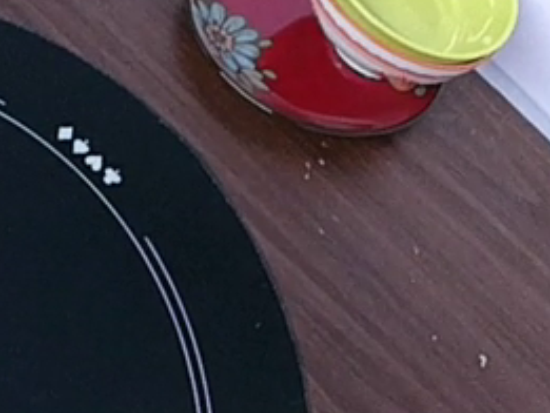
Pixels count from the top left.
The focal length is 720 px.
Looking at this photo, what's the depth of pixel (452, 190) in centimeters? Round it. Spell it out.
forty-one centimetres
Depth to pixel (452, 407), please. Answer in centimeters. Round it. Spell it out.
thirty-five centimetres
Estimate depth: pixel (230, 296). Answer in centimeters. Round it. Spell it out.
thirty-four centimetres
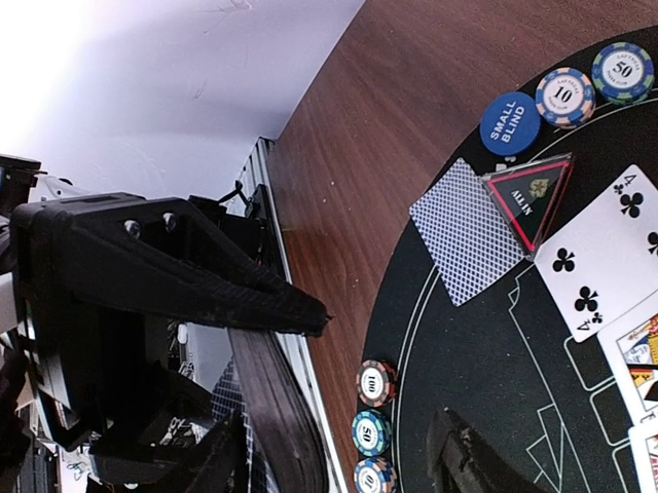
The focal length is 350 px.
Looking at this photo, what's the depth of pixel (422, 341) in centimeters? Round it. Spell it out.
twenty-five centimetres
Depth to pixel (328, 34), please. Answer in centimeters. Round it. Spell it out.
fifty centimetres
Estimate depth: pixel (564, 393). Answer in centimeters. Round it. Spell it out.
fifteen centimetres
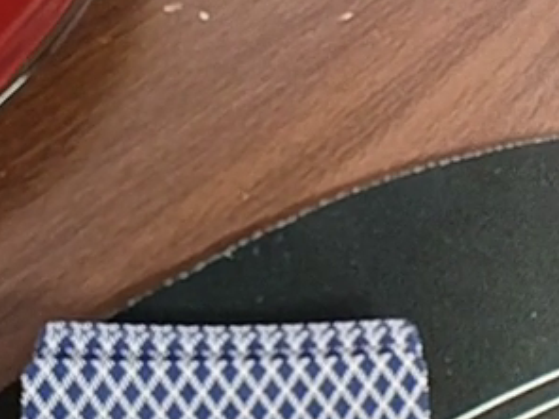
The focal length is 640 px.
Looking at this photo, what's the depth of pixel (340, 368) in centimeters? Round it. Spell it out.
nine centimetres
Depth to pixel (465, 193), please. Answer in centimeters. Round it. Spell it out.
twelve centimetres
Estimate depth: pixel (367, 170). Answer in centimeters. Round it. Spell it out.
twelve centimetres
